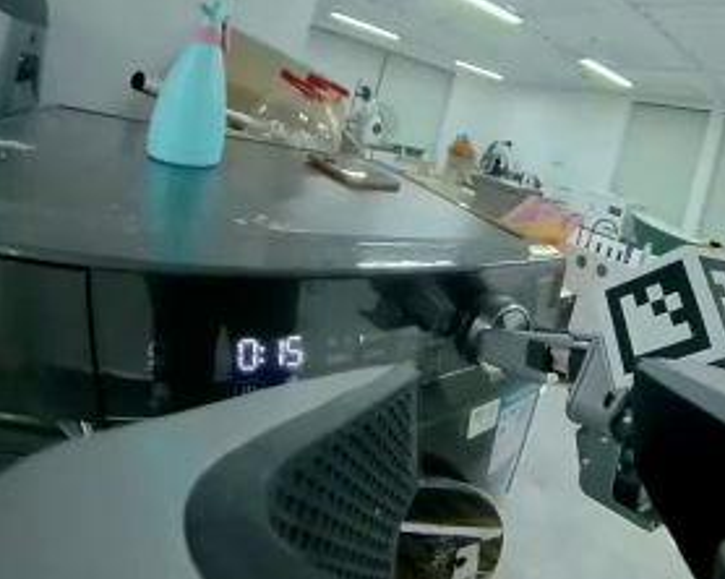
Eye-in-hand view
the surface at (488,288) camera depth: 32.8 cm
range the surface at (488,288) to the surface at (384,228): 11.2 cm
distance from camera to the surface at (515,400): 40.7 cm
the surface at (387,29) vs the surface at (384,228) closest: the surface at (384,228)
